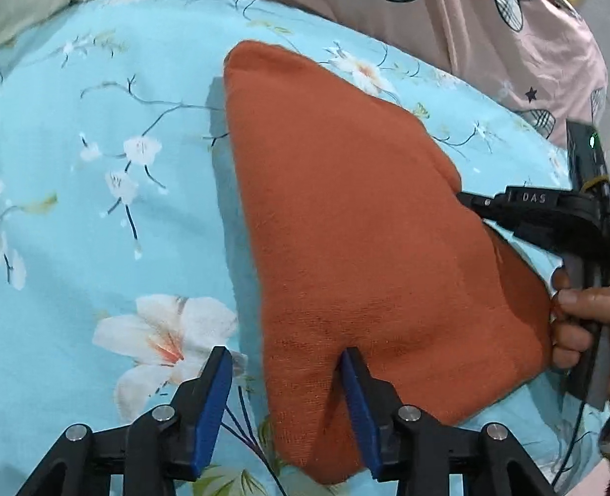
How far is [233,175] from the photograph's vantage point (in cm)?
18.6

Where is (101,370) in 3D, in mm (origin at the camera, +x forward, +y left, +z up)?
(94, 80, -47)

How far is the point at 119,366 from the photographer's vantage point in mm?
98

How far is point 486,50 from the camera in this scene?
46.1 cm

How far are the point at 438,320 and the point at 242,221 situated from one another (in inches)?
4.58

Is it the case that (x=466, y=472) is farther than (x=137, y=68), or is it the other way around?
(x=137, y=68)

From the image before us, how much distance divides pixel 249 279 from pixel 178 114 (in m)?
0.149

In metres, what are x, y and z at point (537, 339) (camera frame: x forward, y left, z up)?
(0.169, -0.172, -0.061)

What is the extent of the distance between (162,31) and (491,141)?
0.495 m

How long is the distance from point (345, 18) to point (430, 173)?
40.7 cm

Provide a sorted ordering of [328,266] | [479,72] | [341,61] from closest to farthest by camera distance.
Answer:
[328,266], [341,61], [479,72]

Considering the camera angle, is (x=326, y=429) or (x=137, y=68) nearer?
(x=326, y=429)

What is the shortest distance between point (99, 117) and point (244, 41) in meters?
0.140

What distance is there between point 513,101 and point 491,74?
98mm

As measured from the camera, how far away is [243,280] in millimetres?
146

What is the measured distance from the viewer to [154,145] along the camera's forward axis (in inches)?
7.09

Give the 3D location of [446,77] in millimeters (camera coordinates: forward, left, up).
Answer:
(484, -278, 336)

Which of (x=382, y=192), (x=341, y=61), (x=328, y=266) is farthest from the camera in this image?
(x=341, y=61)

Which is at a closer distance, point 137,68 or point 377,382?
point 377,382

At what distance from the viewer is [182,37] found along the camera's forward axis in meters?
0.274

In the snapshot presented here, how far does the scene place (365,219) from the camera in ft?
0.498

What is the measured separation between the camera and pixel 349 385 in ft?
0.321

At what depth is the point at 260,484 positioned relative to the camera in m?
0.091
